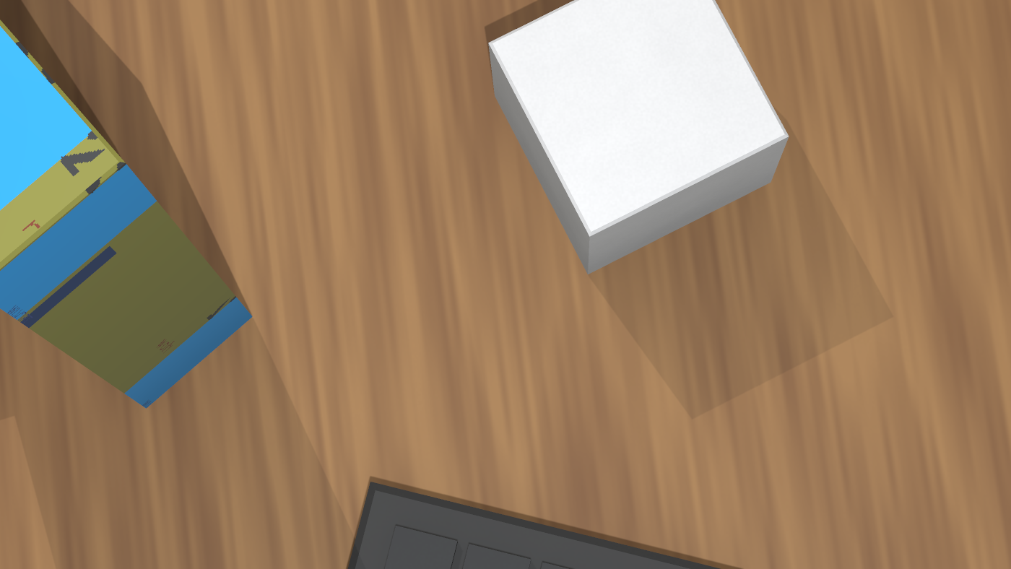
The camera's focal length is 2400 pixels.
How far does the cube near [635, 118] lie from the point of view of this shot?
around 58.1 cm
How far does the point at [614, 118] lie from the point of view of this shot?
around 58.2 cm
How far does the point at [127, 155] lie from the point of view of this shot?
around 63.9 cm
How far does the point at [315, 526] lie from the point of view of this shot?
around 62.1 cm
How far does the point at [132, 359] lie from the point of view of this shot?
around 57.3 cm
